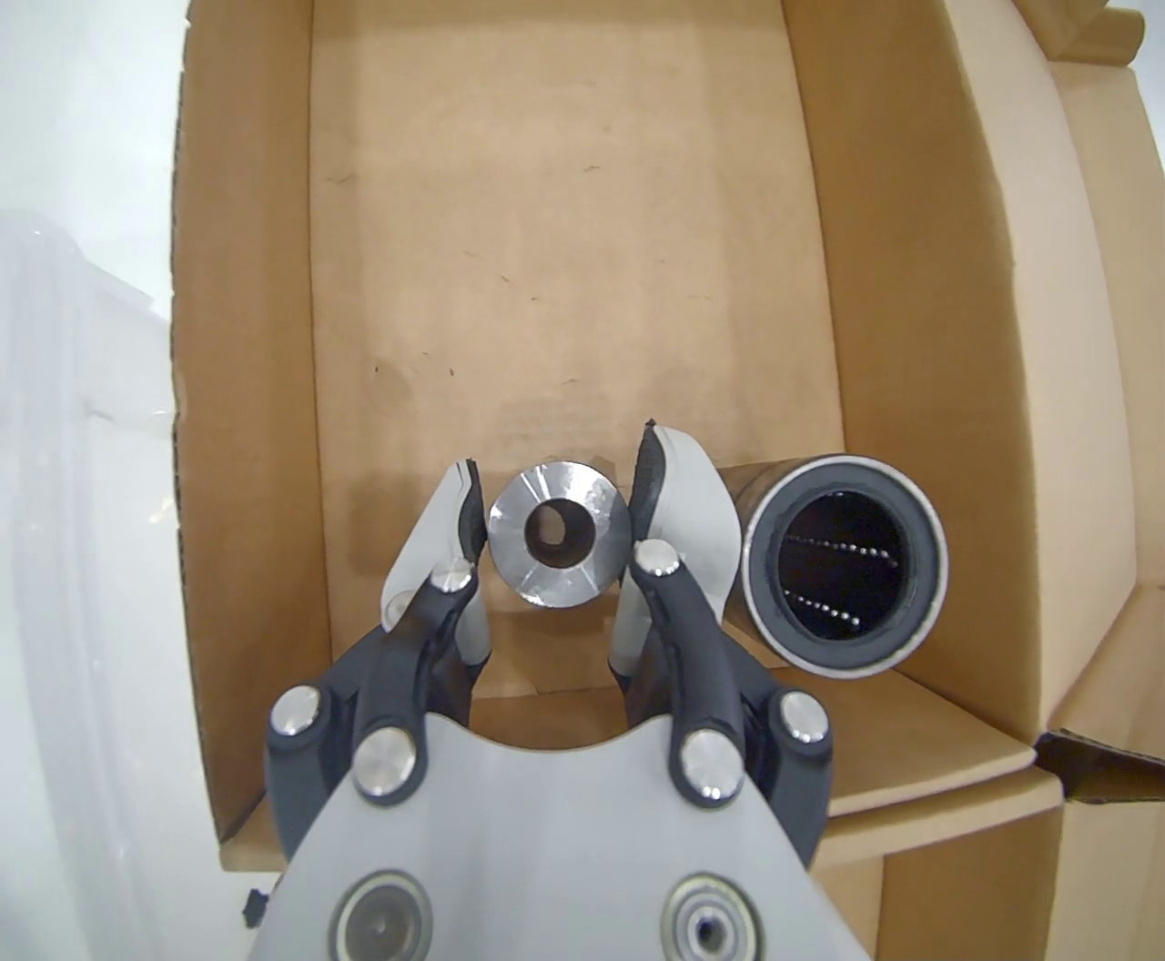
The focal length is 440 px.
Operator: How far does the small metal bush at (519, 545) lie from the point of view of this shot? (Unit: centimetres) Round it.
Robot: 11cm
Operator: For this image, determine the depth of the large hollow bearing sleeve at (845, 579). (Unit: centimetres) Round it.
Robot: 12cm
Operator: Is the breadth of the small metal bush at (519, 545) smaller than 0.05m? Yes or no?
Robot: yes
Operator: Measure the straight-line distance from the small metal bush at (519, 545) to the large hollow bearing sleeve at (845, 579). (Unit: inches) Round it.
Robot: 3in
